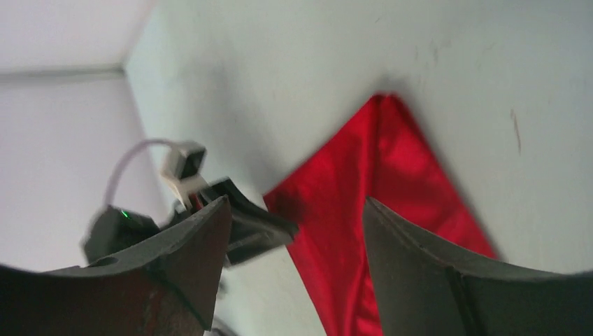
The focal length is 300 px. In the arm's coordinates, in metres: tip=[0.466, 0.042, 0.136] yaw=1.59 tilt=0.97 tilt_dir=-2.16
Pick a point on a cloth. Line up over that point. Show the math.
Cloth: pixel (375, 161)
Going straight down, the gripper lands at: (425, 149)
Offset right in the picture ≈ -0.041 m
Offset up in the picture ≈ -0.021 m
Picture right, in the arm's axes = (cos(yaw), sin(yaw)) = (cos(1.59), sin(1.59)) = (-0.019, 1.000)
Picture up, in the arm's axes = (-sin(yaw), cos(yaw)) = (-1.000, -0.019)
Move = offset right * picture right + offset up * picture up = -0.041 * (-0.019, 1.000) + (-0.021) * (-1.000, -0.019) = (0.022, -0.041) m
Target = tip + move = (0.466, 0.042) + (0.022, -0.041) = (0.488, 0.001) m
Distance to move = sqrt(0.022^2 + (-0.041)^2) = 0.047 m
Already lined up (within 0.02 m)? 0.047 >= 0.02, so no
